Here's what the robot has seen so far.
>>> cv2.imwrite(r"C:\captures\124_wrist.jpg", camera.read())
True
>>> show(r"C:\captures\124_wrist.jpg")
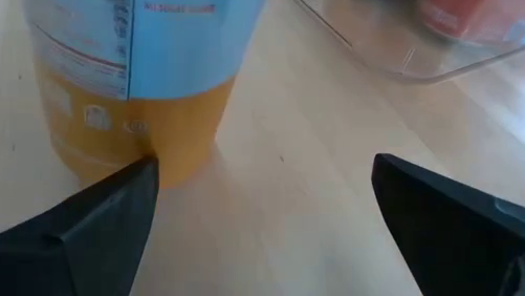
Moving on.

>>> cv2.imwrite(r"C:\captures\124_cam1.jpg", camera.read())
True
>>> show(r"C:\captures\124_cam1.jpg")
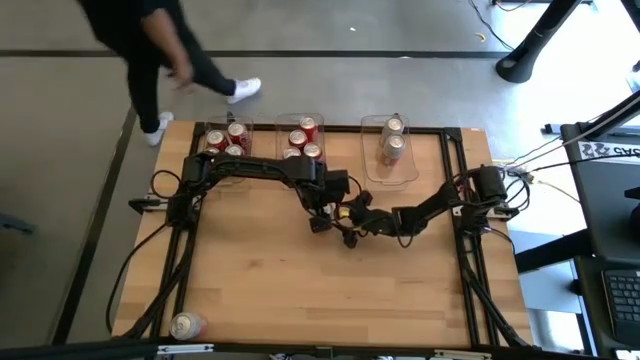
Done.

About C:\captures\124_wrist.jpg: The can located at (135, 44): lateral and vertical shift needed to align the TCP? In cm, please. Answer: 3.3 to the left, then 4.4 up
